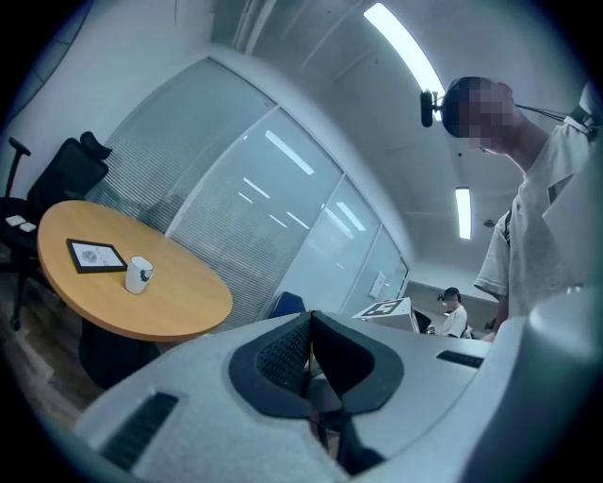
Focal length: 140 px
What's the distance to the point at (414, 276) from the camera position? 327.1 cm
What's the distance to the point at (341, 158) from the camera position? 168.6 cm
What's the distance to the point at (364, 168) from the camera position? 193.0 cm
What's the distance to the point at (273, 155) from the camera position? 122.8 cm
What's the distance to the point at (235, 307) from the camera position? 118.0 cm
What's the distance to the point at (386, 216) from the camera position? 234.2 cm
